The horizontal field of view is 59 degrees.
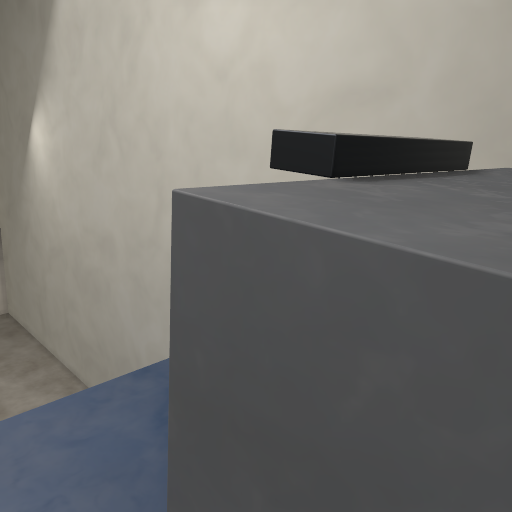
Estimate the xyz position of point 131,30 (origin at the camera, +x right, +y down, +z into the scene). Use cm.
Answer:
(-70.5, -127.6, 256.7)

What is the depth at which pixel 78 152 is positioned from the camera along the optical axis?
3259 millimetres

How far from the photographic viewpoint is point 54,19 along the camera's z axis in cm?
319.9

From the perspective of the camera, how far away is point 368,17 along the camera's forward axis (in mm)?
1569

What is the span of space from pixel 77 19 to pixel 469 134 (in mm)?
2684

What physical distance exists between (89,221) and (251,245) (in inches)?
129.79

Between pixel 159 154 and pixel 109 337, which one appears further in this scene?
pixel 109 337

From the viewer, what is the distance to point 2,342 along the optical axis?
14.521 feet

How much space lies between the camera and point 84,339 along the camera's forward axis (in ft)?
12.15

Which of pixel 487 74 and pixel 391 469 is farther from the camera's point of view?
pixel 487 74

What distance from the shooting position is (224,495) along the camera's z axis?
308 mm

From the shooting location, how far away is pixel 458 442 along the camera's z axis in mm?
185

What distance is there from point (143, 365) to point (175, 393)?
2.90 m

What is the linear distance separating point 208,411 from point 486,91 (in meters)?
1.40

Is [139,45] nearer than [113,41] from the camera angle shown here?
Yes

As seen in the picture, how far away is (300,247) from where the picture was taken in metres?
0.23

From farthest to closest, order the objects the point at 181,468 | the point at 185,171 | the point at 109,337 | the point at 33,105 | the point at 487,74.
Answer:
the point at 33,105
the point at 109,337
the point at 185,171
the point at 487,74
the point at 181,468

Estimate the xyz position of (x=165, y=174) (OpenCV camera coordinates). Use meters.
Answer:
(-0.510, -0.459, 2.554)

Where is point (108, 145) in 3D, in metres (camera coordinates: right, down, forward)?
(-0.958, -0.718, 2.946)

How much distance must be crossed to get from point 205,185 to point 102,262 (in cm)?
133.0

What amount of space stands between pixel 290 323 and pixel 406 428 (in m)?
0.07

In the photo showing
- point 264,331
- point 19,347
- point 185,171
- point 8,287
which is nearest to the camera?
point 264,331

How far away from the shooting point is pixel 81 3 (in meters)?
2.91
